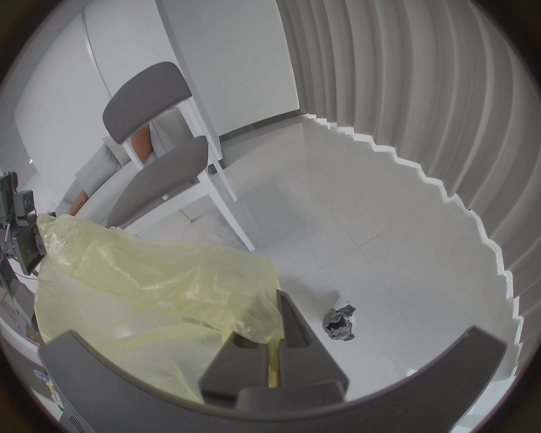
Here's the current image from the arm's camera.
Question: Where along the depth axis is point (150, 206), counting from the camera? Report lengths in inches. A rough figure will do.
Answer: About 13 inches.

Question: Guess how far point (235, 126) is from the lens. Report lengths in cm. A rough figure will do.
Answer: About 159 centimetres.

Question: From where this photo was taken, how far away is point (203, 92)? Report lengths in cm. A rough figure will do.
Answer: Point (203, 92) sits about 121 centimetres away.

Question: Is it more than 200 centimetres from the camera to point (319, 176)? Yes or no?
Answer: no

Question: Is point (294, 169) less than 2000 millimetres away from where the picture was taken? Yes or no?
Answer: yes

